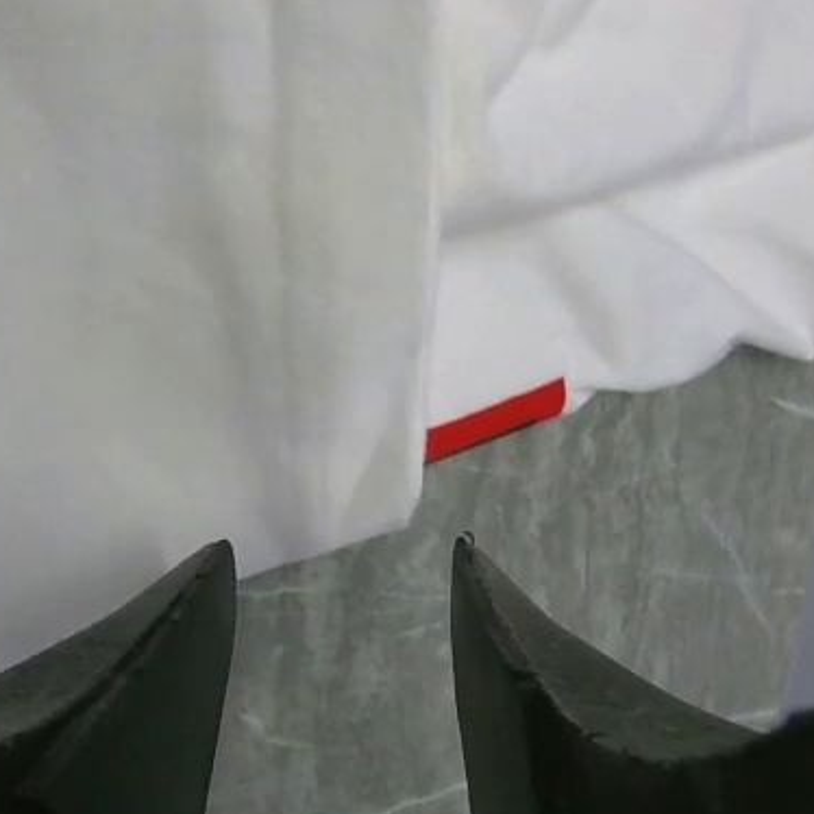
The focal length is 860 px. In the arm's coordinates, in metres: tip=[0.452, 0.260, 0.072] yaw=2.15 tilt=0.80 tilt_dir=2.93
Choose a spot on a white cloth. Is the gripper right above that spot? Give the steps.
White cloth: at (44, 247)
Going straight down, the gripper lands at: (213, 481)
Error right in the image ≈ -0.028 m
Error up in the image ≈ 0.052 m
Image right, in the arm's axes = (cos(yaw), sin(yaw)) = (cos(2.15), sin(2.15)) = (-0.547, 0.837)
Image up, in the arm's axes = (-sin(yaw), cos(yaw)) = (-0.837, -0.547)
Move = error right × image right + error up × image up = -0.028 × (-0.547, 0.837) + 0.052 × (-0.837, -0.547) = (-0.028, -0.052) m
New position = tip + move = (0.452, 0.260) + (-0.028, -0.052) = (0.424, 0.208) m
Length of the move = √((-0.028)² + (-0.052)²) = 0.059 m
Lined up (within 0.02 m)? 0.059 ≥ 0.02, so no
